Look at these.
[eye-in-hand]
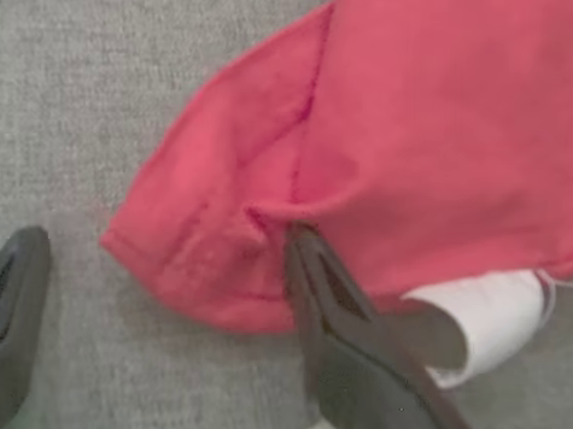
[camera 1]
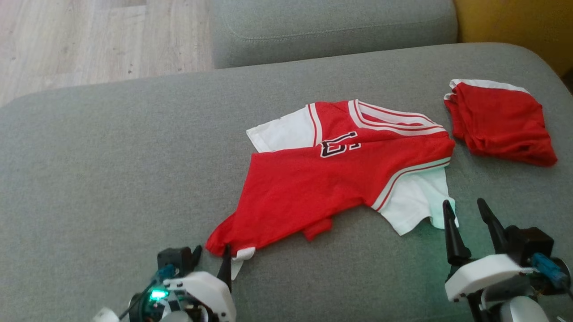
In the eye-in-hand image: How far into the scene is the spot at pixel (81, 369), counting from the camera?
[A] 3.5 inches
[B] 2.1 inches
[A]

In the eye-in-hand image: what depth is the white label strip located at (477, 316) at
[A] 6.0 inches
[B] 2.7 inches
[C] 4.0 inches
[C]

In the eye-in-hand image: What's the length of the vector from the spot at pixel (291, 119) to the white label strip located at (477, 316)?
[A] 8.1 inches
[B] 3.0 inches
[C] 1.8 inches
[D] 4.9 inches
[C]

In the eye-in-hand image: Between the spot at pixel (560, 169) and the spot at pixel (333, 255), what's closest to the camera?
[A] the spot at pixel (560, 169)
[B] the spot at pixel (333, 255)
[B]

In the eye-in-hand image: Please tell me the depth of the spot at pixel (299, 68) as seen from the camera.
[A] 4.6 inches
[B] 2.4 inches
[A]

